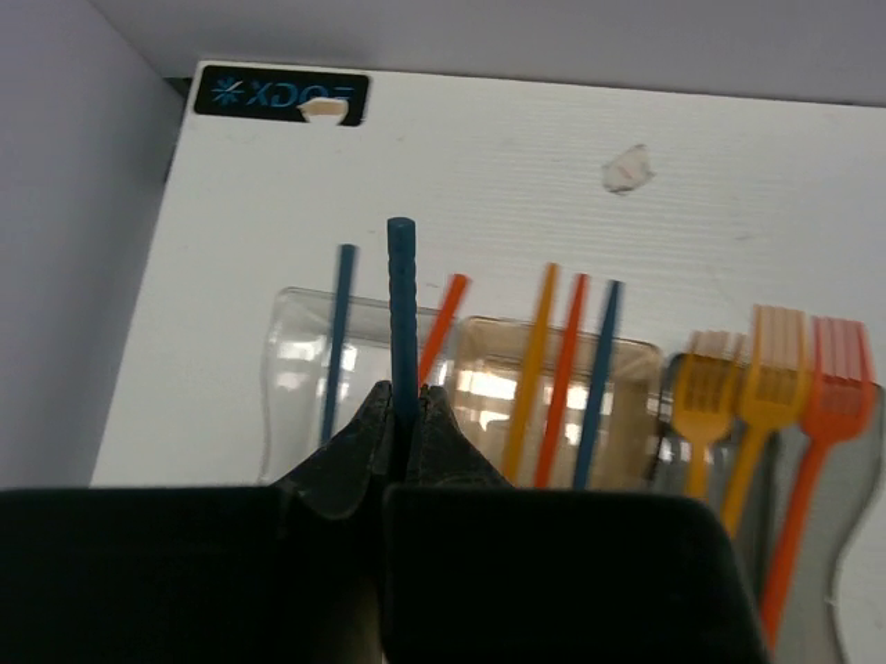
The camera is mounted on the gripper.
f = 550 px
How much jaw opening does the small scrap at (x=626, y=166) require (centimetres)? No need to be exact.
Approx. 3 centimetres
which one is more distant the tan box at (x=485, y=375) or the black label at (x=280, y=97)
The black label
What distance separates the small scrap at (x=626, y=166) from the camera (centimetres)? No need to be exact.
Approx. 30 centimetres
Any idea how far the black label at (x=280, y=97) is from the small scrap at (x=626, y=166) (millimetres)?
Approx. 208 millimetres
